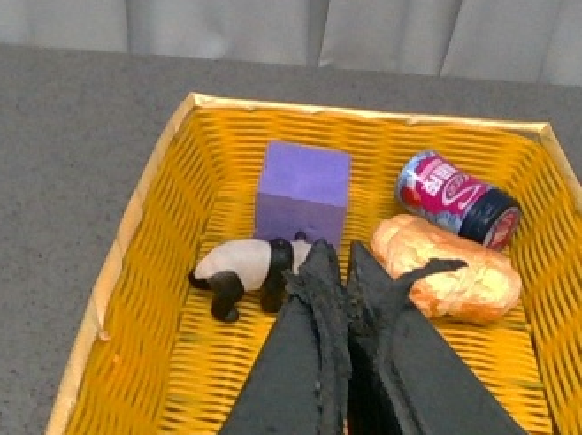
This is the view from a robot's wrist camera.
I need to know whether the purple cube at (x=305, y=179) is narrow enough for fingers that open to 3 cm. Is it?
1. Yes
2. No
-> 2
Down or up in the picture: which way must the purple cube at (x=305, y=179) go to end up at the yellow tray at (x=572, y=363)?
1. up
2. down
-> 2
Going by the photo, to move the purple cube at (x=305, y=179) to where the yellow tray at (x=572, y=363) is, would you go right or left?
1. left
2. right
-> 2
